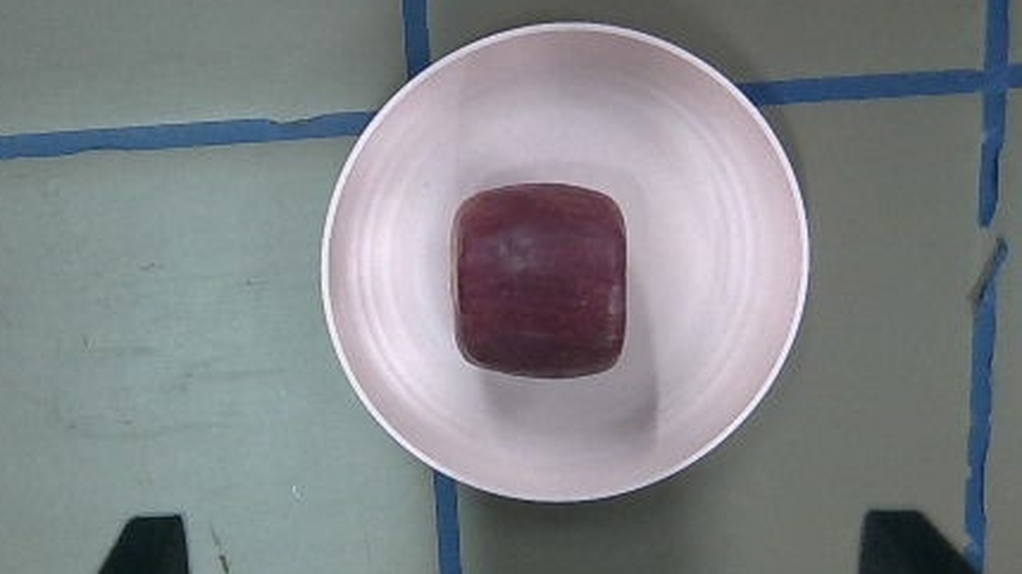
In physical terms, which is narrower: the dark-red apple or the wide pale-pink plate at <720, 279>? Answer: dark-red apple
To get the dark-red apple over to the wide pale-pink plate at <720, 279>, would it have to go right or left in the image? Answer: right
